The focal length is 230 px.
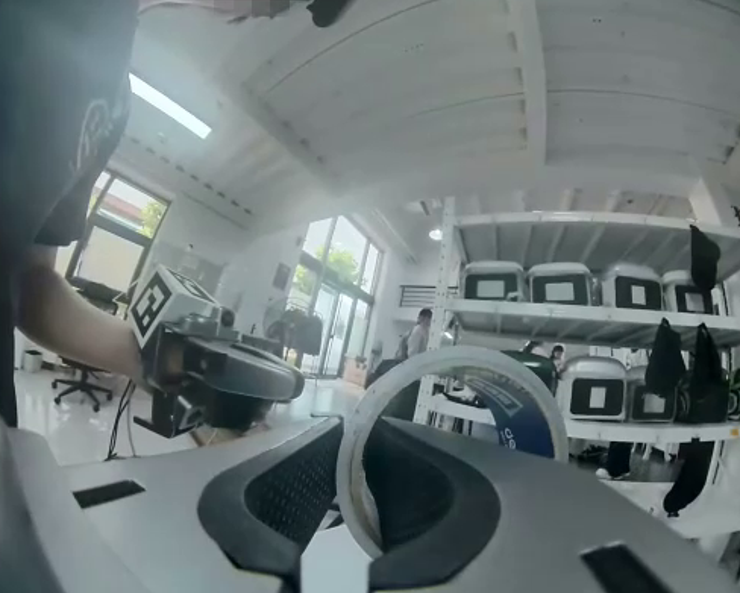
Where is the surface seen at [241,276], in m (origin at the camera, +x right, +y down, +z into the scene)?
(-1.969, -0.316, 3.268)

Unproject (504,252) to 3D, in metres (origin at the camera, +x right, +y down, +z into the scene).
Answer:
(0.775, -0.258, 1.223)

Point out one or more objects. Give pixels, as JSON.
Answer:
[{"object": "roll", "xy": [519, 416]}]

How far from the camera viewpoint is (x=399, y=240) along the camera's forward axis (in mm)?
6452

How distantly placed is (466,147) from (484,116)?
12.76 inches

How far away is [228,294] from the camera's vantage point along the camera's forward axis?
9.931 feet

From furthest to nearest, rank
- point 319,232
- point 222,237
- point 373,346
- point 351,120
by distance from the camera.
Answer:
point 373,346
point 319,232
point 222,237
point 351,120

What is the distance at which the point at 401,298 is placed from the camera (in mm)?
6335

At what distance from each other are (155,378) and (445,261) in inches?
41.44

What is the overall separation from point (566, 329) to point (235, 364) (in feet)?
4.378

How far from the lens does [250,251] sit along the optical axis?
3.410 meters

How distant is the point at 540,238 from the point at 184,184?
3.815 meters

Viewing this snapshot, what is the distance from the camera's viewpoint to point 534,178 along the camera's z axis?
58.83 inches

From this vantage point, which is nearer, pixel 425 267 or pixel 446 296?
pixel 446 296

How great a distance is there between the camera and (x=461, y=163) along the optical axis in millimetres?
1745

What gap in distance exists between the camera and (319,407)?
3.210m

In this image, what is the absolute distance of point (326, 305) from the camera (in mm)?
5181

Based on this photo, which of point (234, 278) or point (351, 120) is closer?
point (351, 120)
